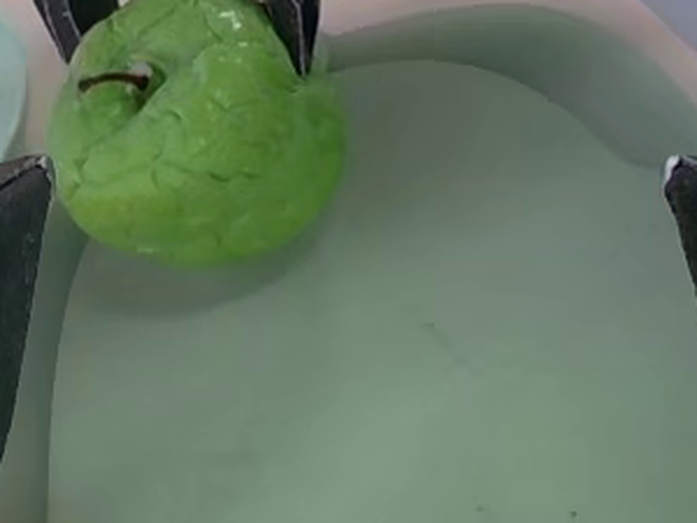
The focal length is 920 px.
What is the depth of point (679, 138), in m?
0.247
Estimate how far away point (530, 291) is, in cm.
22.8
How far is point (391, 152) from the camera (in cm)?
26.9
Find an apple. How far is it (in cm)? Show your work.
Location: (196, 152)
Edge pixels: (91, 29), (285, 242)
Span in the image = √((285 − 91)² + (242 − 29)²) = 288 px
Physical span ≈ 7.3 cm
Distance from the camera = focal length × physical span ÷ span in the image = 920 × 7.3 ÷ 288 = 23.3 cm
